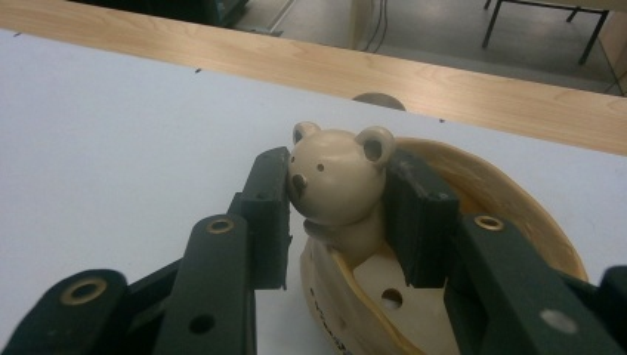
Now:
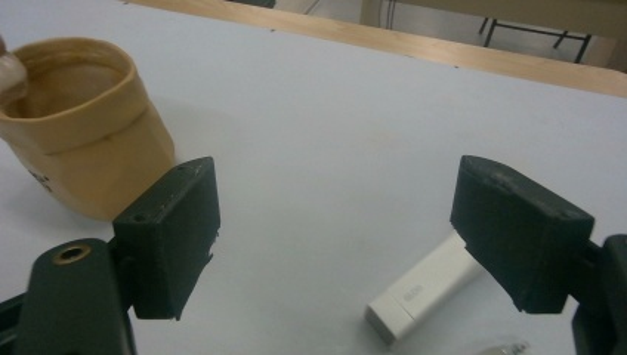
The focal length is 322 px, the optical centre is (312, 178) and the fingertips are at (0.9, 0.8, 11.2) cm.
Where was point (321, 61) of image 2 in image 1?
[255, 121]
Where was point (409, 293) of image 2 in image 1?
out of view
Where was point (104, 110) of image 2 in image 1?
out of view
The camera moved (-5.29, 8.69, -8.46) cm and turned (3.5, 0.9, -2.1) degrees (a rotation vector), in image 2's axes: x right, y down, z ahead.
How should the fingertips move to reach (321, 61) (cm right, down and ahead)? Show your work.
In image 1: (255, 121)
Lens distortion: small
Without the rotation = (255, 121) rotated by (-3.5, -0.9, 2.1) degrees = (252, 139)
Parallax in y = 139 - 61 = 78 px
Pixels from centre = 139 - 178 = -39 px
Depth = (focal length × move down - pixels from centre × move ahead) / parallax = (322 × 8.69 - (-39) × (-8.46)) / 78 = (2798.18 - 329.94) / 78 = 2468.24 / 78 = 31.6 cm
Right of the camera = (x - centre x) × depth / focal length = (321 - 312) × 31.6 / 322 = 0.9 cm
Down from the camera = (y - centre y) × depth / focal length = (61 - 178) × 31.6 / 322 = -11.5 cm
From the fingertips = (right, down, depth) - fingertips = (0.9, -11.5, 31.6) - (0.9, 0.8, 11.2) = (0.0, -12.3, 20.4) cm
Would the fingertips close on that exact spot? no
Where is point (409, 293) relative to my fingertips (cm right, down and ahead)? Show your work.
In image 1: out of view, so can't triangulate
Estimated depth ≈ 14.7 cm
Right of the camera = (x - centre x) × depth / focal length = (409 - 312) × 14.7 / 322 = 4.4 cm
Down from the camera = (y - centre y) × depth / focal length = (293 - 178) × 14.7 / 322 = 5.2 cm
From the fingertips = (right, down, depth) - fingertips = (4.4, 5.2, 14.7) - (0.9, 0.8, 11.2) = (3.5, 4.4, 3.5) cm
Would the fingertips close on that exact spot? no
